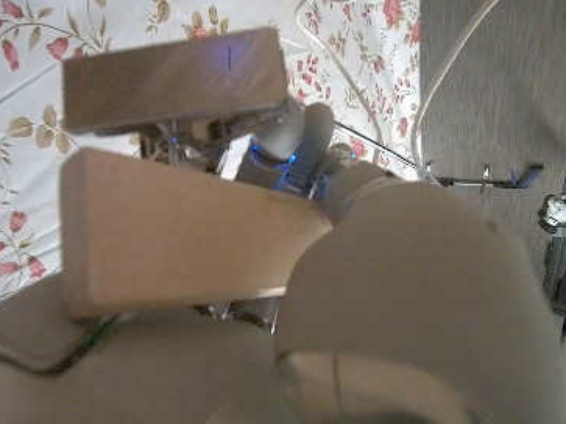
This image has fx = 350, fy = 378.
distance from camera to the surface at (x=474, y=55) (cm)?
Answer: 178.8 cm or so.
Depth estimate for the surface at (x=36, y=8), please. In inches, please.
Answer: The depth is 15.1 in.
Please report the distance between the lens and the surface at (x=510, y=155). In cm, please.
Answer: That's 184.1 cm.
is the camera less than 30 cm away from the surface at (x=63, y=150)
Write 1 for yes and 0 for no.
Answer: 0
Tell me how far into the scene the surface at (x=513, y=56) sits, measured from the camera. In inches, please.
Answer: Roughly 67.0 in from the viewpoint.
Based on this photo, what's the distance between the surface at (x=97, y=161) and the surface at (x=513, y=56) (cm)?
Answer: approx 205.8 cm
